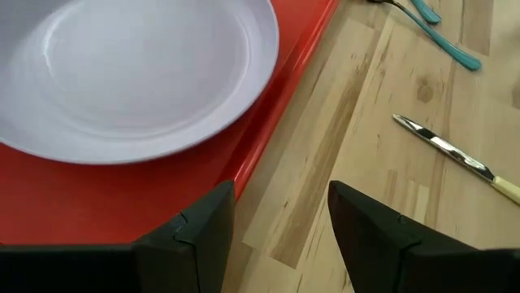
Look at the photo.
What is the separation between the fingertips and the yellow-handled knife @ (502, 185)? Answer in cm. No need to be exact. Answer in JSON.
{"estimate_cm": 25}
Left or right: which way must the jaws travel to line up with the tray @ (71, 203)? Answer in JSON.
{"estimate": "left"}
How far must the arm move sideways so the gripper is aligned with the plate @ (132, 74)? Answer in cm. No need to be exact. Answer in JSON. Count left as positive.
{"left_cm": 12}
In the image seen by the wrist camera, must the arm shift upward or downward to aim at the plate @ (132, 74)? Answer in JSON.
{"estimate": "up"}
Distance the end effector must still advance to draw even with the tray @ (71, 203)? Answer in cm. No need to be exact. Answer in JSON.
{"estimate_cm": 6}
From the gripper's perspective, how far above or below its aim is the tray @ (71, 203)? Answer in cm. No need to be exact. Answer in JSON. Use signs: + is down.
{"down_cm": 4}
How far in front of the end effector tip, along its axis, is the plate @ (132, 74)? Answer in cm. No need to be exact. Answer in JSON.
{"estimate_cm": 14}
